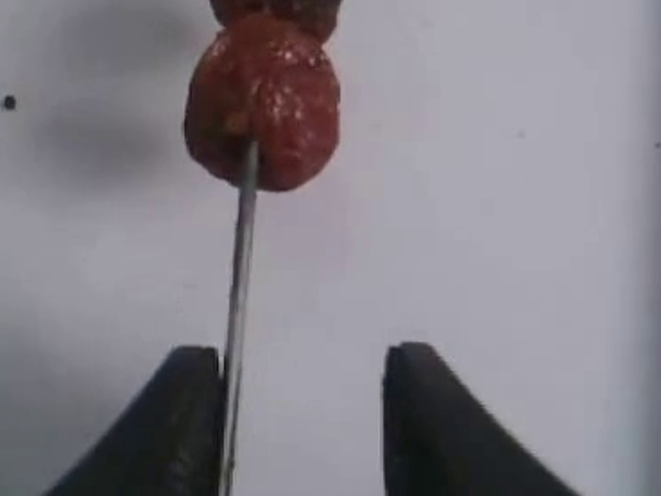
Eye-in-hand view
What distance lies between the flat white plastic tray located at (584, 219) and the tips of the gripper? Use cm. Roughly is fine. 7
